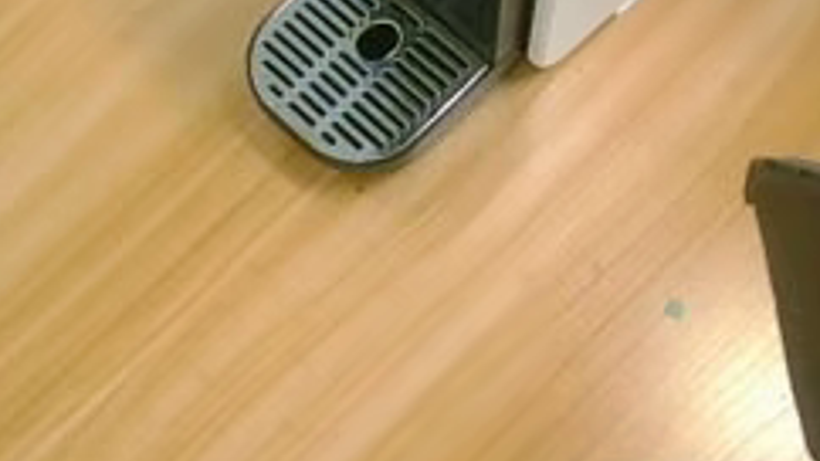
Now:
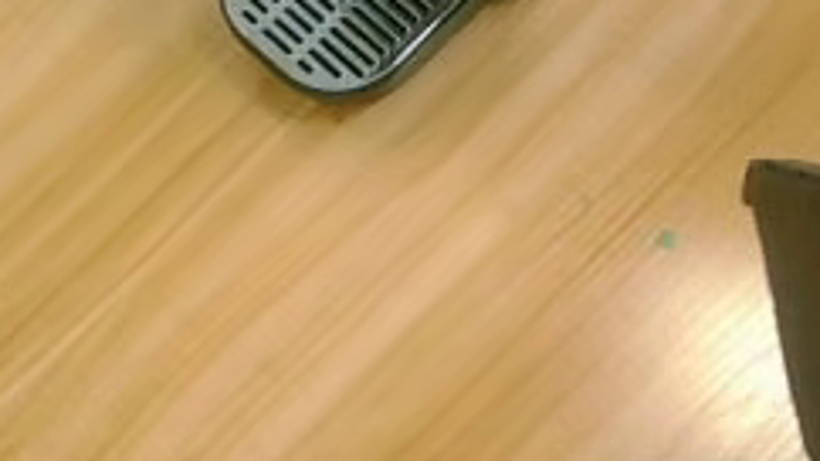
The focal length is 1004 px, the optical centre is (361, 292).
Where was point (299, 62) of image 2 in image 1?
[323, 134]
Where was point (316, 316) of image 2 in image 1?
[337, 378]
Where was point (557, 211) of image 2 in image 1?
[570, 279]
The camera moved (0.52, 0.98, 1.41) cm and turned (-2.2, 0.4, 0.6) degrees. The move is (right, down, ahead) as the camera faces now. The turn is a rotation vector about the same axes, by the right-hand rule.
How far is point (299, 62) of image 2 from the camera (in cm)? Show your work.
Match in image 1: (323, 134)
Lens distortion: small
Without the rotation = (323, 134) rotated by (2.2, -0.4, -0.6) degrees = (314, 95)
Disparity in y = 95 - 62 = 33 px
Pixels from centre = 95 - 292 = -197 px
Depth = (focal length * move down - pixels from centre * move ahead) / disparity = (1004 * 0.98 - (-197) * 1.41) / 33 = (983.92 - (-277.77)) / 33 = 1261.69 / 33 = 38.2 cm
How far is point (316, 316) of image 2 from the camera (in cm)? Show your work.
Match in image 1: (337, 378)
Lens distortion: small
Without the rotation = (337, 378) rotated by (2.2, -0.4, -0.6) degrees = (331, 340)
Disparity in y = 340 - 316 = 24 px
Pixels from centre = 340 - 292 = 48 px
Depth = (focal length * move down - pixels from centre * move ahead) / disparity = (1004 * 0.98 - 48 * 1.41) / 24 = (983.92 - 67.68) / 24 = 916.24 / 24 = 38.2 cm
